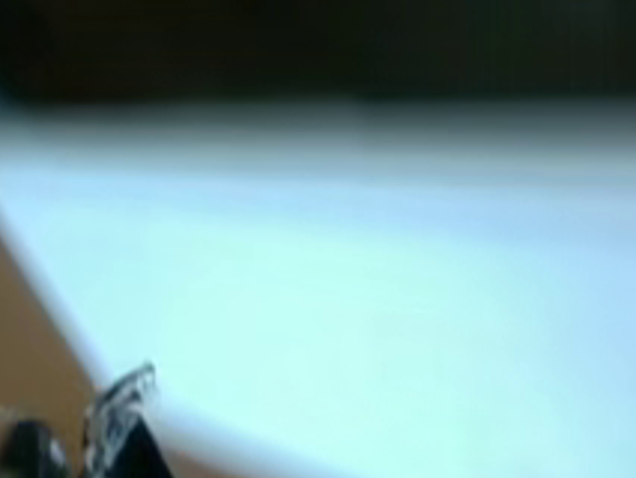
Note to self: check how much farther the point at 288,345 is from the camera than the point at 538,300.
Roughly 0.183 m

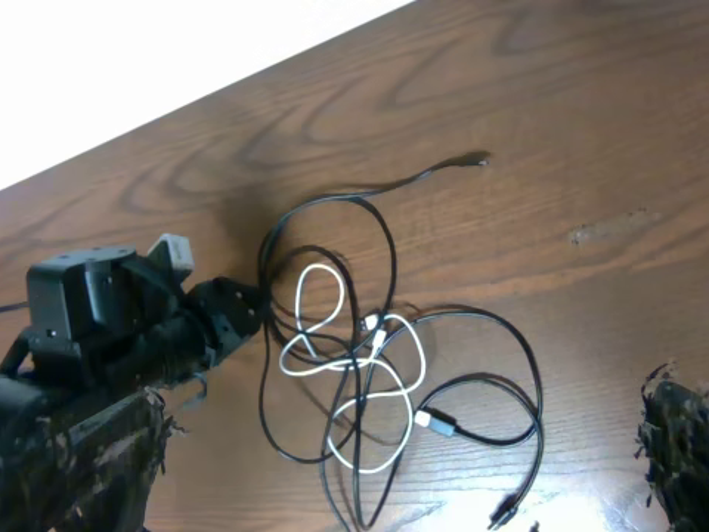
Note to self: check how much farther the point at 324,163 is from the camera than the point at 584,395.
Roughly 0.135 m

